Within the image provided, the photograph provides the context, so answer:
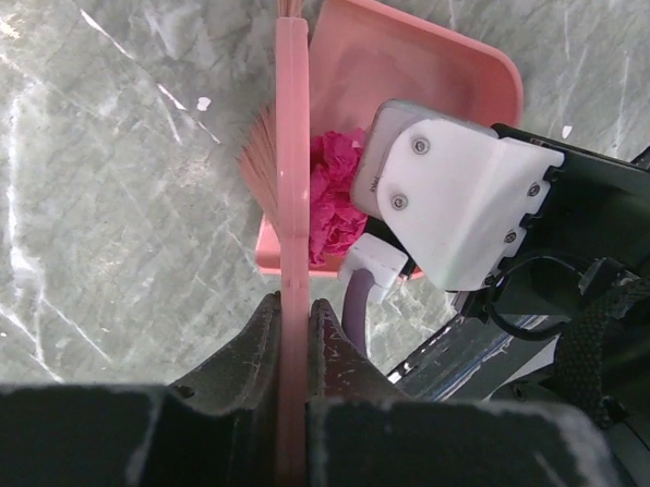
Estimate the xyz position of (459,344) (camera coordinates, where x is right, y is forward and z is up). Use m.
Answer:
(0.114, 0.398, -0.086)

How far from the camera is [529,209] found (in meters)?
0.182

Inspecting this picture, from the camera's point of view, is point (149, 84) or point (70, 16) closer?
point (70, 16)

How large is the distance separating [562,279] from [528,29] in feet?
0.545

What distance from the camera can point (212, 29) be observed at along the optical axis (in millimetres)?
215

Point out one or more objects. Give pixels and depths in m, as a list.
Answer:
- pink brush [293,150]: 0.119 m

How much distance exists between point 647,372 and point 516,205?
74 mm

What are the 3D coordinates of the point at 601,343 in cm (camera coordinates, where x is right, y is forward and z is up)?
(7.3, 12.3, -2.6)

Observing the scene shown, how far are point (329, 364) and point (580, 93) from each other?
0.998ft

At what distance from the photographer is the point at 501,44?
0.896ft

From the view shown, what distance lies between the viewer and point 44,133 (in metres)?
0.210

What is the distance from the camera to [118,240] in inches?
9.76

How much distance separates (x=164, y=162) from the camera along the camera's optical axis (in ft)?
0.775

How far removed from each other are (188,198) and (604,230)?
0.635 feet

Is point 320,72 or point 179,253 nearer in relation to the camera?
point 320,72

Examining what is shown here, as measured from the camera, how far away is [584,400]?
0.110 meters

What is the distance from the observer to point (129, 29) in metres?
0.203

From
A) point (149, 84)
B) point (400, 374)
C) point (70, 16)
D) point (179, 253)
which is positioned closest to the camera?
point (70, 16)
